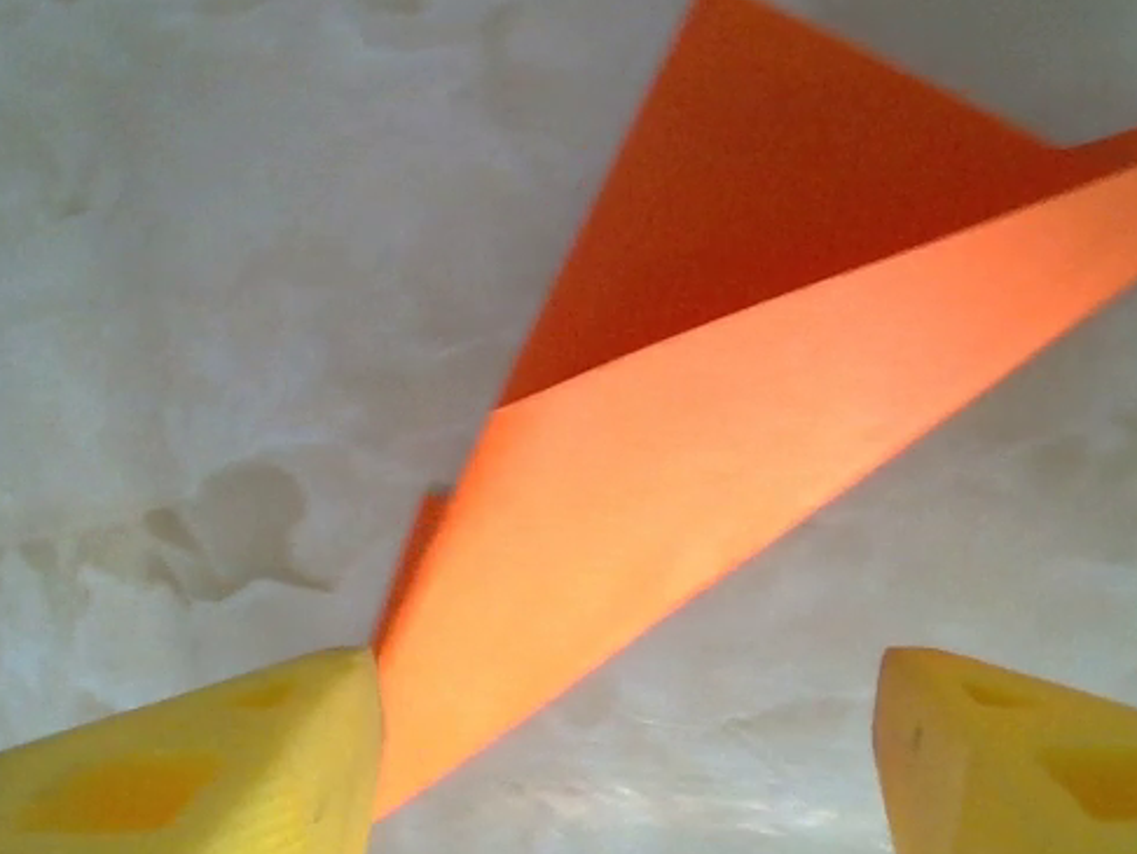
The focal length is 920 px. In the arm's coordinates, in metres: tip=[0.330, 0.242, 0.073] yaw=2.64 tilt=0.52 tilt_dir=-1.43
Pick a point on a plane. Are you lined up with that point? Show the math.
Plane: at (812, 384)
Spot straight below the gripper: (744, 551)
Gap right in the image ≈ 0.012 m
Gap up in the image ≈ 0.027 m
Image right, in the arm's axes = (cos(yaw), sin(yaw)) = (cos(2.64), sin(2.64)) = (-0.877, 0.481)
Image up, in the arm's axes = (-sin(yaw), cos(yaw)) = (-0.481, -0.877)
Move = gap right × image right + gap up × image up = 0.012 × (-0.877, 0.481) + 0.027 × (-0.481, -0.877) = (-0.024, -0.018) m
Goal = tip + move = (0.330, 0.242) + (-0.024, -0.018) = (0.306, 0.224) m
Length of the move = √((-0.024)² + (-0.018)²) = 0.030 m
Lined up (within 0.02 m)? 0.030 ≥ 0.02, so no
